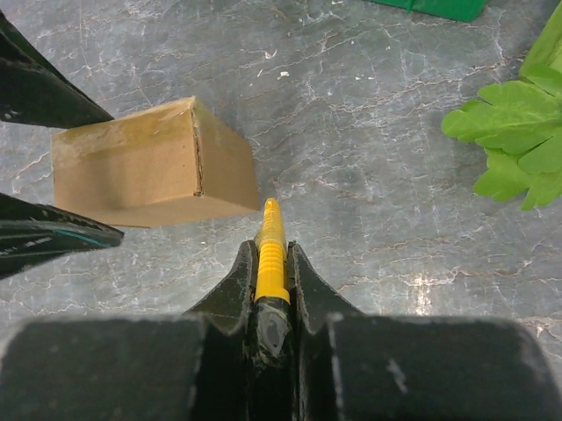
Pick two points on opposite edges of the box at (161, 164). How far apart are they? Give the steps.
Real size ≈ 14.5 cm
Edges: (54, 180), (250, 151)
Size in pixels = √((250 - 54)² + (180 - 151)²) = 198 px
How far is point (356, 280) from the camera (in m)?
0.269
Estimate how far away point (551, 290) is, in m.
0.235
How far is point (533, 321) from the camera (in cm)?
23.6
